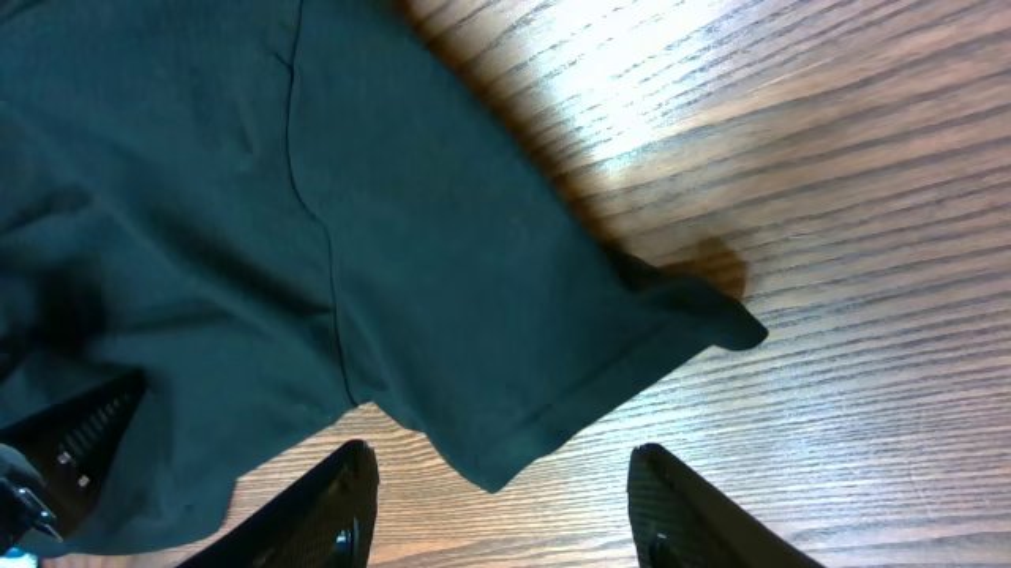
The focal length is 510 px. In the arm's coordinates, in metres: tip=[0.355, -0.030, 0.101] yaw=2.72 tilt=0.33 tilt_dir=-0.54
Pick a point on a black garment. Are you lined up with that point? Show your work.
Black garment: pixel (293, 242)
Going straight down, the gripper lands at: (593, 276)
Error right in the image ≈ -0.132 m
Error up in the image ≈ -0.001 m
Image right, in the arm's axes = (cos(yaw), sin(yaw)) = (cos(2.72), sin(2.72)) = (-0.912, 0.409)
Image up, in the arm's axes = (-sin(yaw), cos(yaw)) = (-0.409, -0.912)
Move = error right * image right + error up * image up = -0.132 * (-0.912, 0.409) + (-0.001) * (-0.409, -0.912) = (0.121, -0.053) m
Target = tip + move = (0.355, -0.030) + (0.121, -0.053) = (0.476, -0.083) m
Length of the move = sqrt(0.121^2 + (-0.053)^2) = 0.132 m
Lined up (within 0.02 m)? 0.132 >= 0.02, so no
